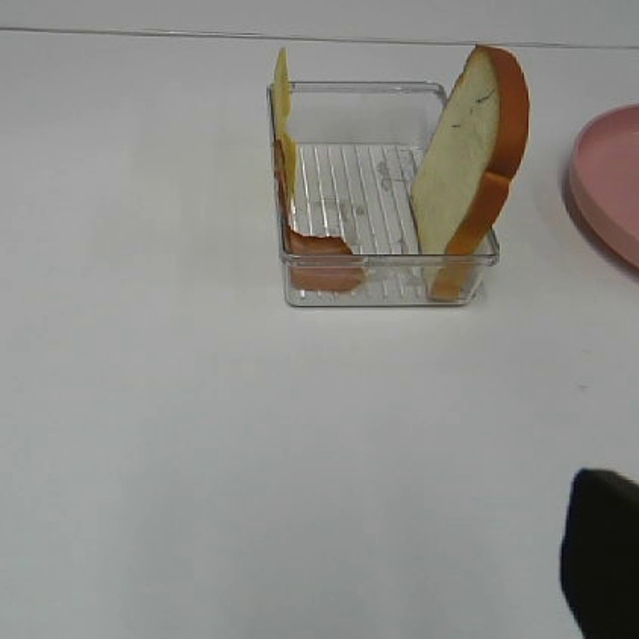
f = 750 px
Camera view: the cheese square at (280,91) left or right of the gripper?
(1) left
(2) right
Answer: 2
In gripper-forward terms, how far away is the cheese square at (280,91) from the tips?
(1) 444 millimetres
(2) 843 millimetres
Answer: 1
